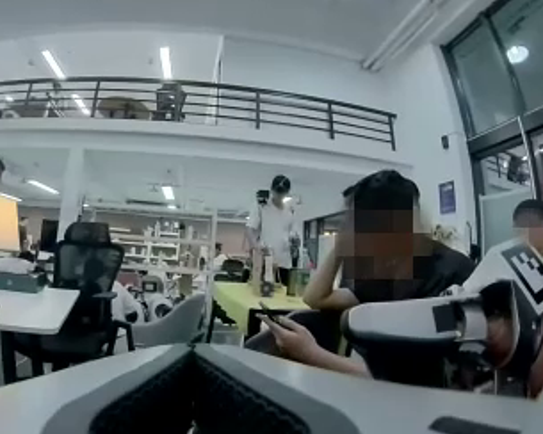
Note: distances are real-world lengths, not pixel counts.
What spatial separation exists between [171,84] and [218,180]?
178.3 cm

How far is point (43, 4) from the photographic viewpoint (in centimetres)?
267.4

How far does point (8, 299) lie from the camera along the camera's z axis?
623 mm

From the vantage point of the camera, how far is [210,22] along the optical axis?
12.896ft

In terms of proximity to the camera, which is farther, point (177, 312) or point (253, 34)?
point (253, 34)

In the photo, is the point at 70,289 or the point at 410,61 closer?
the point at 70,289

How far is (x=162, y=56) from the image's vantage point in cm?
449.1

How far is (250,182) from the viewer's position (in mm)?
4658

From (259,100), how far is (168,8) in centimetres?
224.9

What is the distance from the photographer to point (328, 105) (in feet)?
14.233

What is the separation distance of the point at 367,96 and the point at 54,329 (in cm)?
529.2

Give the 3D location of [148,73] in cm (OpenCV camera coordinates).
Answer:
(-239.9, -305.4, 475.4)

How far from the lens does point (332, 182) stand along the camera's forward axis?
4628mm

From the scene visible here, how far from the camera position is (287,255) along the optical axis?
2.493 meters

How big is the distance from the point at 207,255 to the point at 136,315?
4.613 ft

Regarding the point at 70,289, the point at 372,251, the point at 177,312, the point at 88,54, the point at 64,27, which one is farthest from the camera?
the point at 88,54

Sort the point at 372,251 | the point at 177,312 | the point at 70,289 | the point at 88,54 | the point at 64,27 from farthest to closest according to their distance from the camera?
the point at 88,54 → the point at 64,27 → the point at 70,289 → the point at 177,312 → the point at 372,251

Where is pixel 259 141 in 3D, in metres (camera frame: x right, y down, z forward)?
(-0.148, -1.063, 3.738)

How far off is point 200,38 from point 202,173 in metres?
2.622

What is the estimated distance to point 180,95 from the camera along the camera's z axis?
146.78 inches

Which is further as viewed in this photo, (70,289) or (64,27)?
(64,27)

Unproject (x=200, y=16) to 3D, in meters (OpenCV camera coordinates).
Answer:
(-1.002, -3.441, 3.829)

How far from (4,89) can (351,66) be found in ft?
20.364
